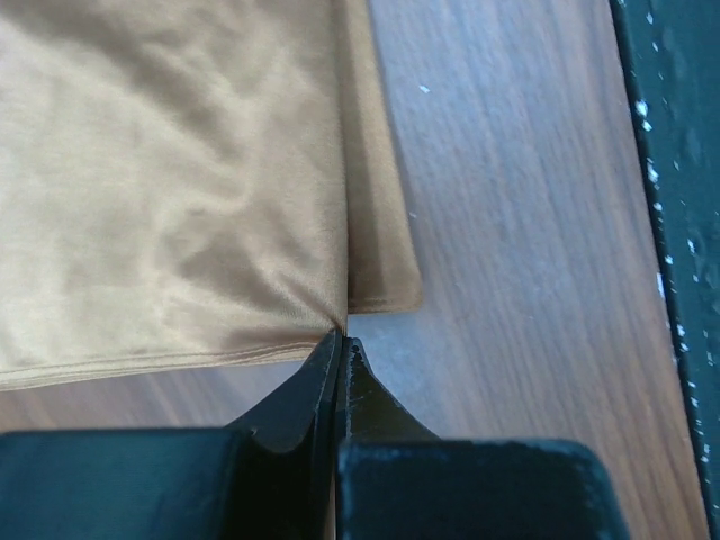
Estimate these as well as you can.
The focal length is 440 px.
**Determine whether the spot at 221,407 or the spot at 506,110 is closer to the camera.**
The spot at 506,110

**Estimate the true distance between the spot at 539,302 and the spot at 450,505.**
Roughly 0.171 metres

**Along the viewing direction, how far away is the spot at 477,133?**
Roughly 0.172 metres

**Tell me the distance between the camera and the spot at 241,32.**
Roughly 0.171 metres

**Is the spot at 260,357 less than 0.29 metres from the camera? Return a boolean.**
True

